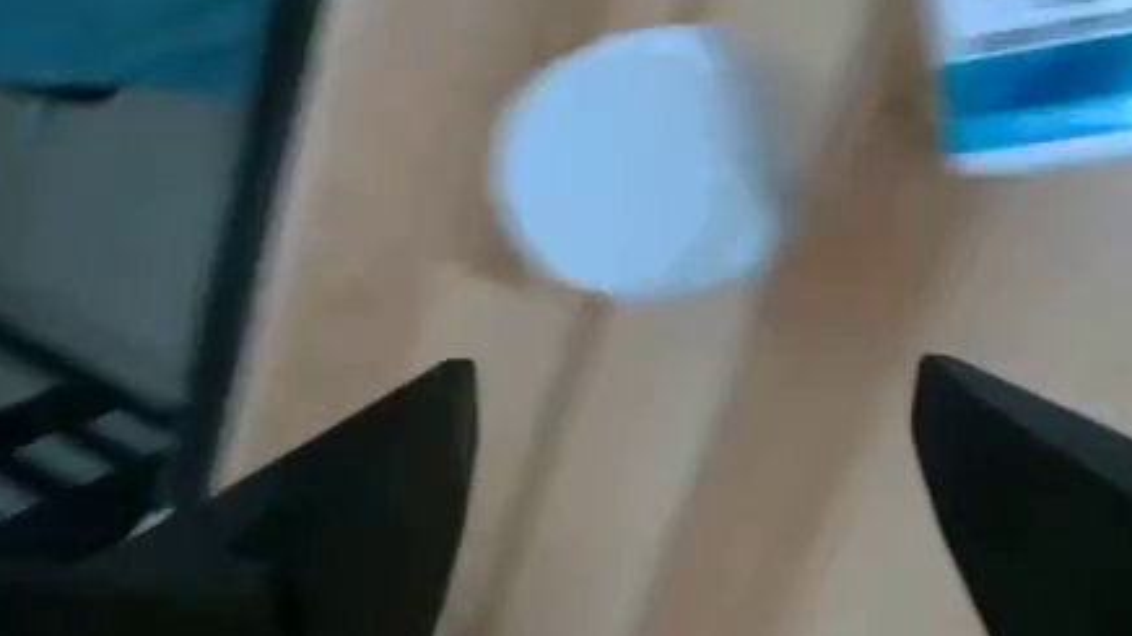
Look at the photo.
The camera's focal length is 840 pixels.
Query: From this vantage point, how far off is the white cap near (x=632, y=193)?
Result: 13.1 cm
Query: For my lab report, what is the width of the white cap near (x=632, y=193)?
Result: 4.4 cm
